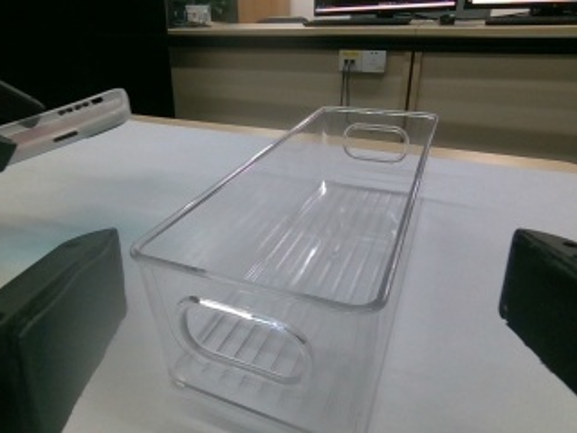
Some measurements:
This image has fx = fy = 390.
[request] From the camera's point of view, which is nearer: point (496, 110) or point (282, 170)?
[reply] point (282, 170)
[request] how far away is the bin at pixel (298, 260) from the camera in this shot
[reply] approximately 0.27 m
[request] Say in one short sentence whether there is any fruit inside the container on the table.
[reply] No, the container is empty.
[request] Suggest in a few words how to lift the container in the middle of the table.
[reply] Grip it by the end handles.
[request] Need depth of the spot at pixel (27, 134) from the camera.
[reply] approximately 0.27 m
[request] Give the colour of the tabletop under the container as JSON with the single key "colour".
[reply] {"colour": "white"}
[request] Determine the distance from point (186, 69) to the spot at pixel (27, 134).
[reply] approximately 1.53 m
